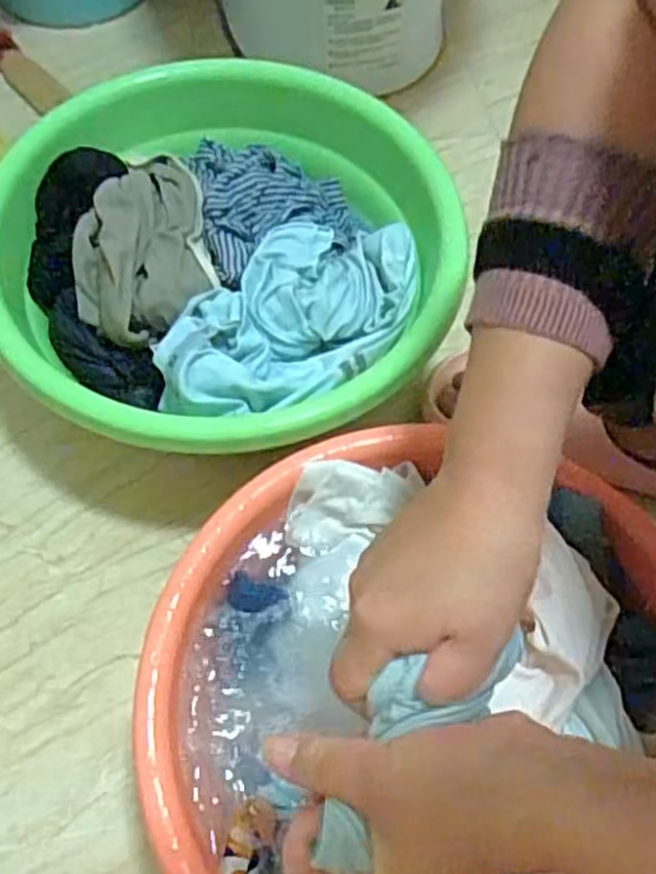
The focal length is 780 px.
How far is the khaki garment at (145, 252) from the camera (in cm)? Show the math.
Edges: (151, 159), (151, 346)
True size: about 14.8 cm
Size in the image = 346 - 159 = 187 px
Depth = focal length * true size / size in the image = 780 * 14.8 / 187 = 61.7 cm
